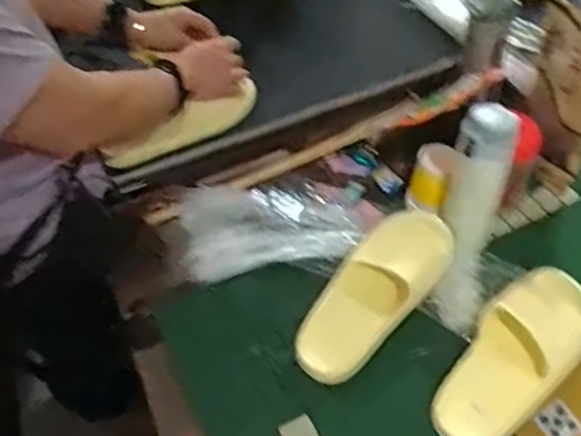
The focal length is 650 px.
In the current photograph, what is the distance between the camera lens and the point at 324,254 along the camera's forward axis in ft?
2.966

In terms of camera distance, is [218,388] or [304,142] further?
[304,142]

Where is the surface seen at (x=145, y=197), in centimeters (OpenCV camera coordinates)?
(-20.8, -3.0, 93.3)

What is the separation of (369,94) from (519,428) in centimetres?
51.2

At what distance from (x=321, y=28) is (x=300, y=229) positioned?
502 mm

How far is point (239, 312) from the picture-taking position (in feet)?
2.747

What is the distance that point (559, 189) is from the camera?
93.4 centimetres

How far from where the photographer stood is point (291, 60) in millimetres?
1256

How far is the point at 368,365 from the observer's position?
79.8cm

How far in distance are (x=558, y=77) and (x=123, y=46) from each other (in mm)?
617

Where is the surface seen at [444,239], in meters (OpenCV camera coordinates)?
(0.199, 0.028, 0.849)

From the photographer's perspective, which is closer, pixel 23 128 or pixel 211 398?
pixel 23 128

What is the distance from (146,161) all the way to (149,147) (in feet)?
0.070

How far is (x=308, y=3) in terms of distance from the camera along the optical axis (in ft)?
3.975

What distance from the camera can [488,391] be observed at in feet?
2.425

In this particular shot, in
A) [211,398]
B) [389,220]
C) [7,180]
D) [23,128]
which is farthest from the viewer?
[389,220]

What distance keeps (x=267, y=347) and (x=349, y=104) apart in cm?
39.5

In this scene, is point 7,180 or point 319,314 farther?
point 319,314

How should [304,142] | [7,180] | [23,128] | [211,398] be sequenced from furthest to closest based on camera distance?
[304,142] > [211,398] > [7,180] > [23,128]

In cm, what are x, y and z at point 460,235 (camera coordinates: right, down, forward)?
(22.5, 2.2, 86.7)

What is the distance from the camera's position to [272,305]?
2.788ft

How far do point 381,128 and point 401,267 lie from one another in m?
0.262

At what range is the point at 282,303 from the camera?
854mm
